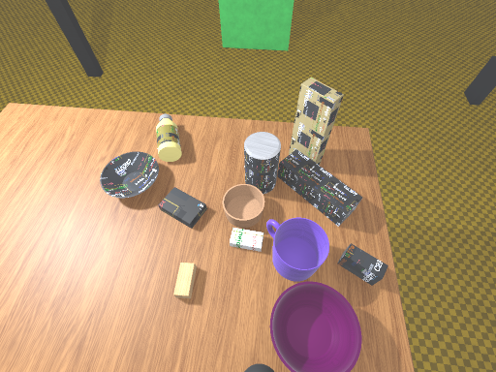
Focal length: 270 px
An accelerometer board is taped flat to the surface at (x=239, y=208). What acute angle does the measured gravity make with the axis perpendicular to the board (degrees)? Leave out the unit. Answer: 0
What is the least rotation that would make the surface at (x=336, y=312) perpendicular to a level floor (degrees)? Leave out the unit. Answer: 33
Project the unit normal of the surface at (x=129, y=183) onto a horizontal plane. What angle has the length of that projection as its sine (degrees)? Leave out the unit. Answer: 1
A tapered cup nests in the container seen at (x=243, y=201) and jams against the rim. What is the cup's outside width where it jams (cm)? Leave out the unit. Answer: 7.5
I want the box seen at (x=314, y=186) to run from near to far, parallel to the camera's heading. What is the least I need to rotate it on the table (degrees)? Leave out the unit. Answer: 42
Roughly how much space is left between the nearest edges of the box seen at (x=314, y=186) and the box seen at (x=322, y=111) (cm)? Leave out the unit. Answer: 1.3
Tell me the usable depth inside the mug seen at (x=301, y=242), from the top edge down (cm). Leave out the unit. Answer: 7.4
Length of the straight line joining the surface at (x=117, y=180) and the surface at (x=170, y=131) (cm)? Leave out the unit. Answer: 15.4
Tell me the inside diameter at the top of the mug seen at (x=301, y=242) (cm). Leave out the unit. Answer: 8.5
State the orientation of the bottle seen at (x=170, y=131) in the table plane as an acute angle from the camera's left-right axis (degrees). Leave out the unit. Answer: 76
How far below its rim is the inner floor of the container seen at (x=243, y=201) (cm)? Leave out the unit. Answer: 3.5
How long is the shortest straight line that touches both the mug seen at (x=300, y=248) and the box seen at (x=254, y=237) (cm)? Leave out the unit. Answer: 1.0
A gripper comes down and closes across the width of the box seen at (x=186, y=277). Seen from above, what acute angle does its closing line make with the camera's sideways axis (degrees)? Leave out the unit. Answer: 5
